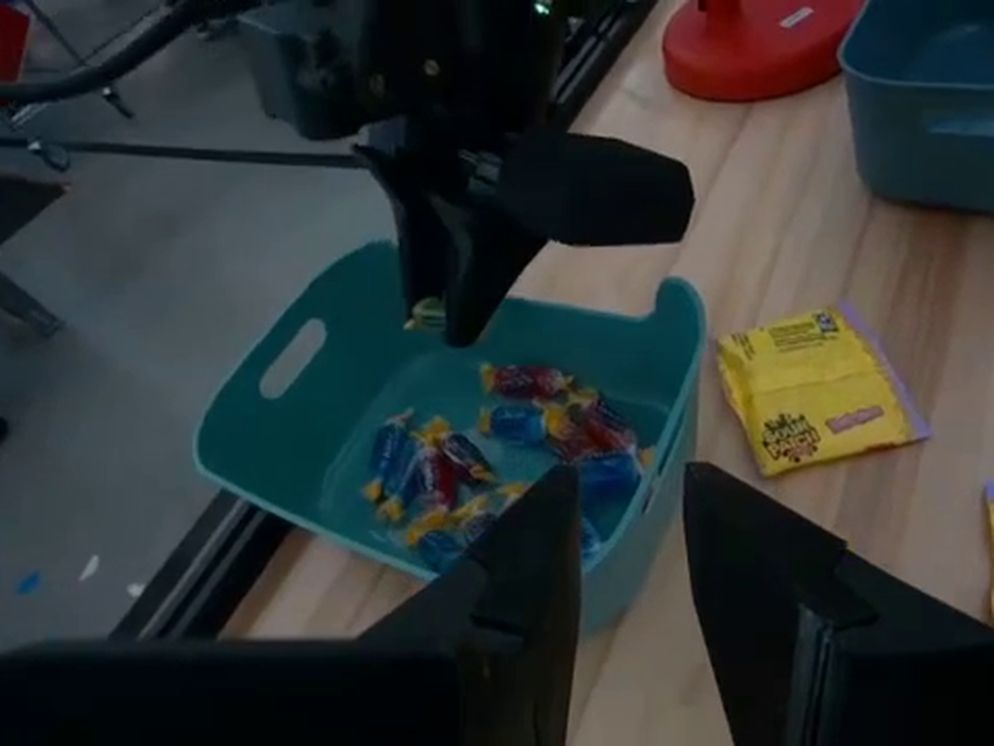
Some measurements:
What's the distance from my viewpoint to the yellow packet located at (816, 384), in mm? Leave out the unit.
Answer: 299
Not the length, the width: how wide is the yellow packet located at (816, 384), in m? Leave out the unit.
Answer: 0.072
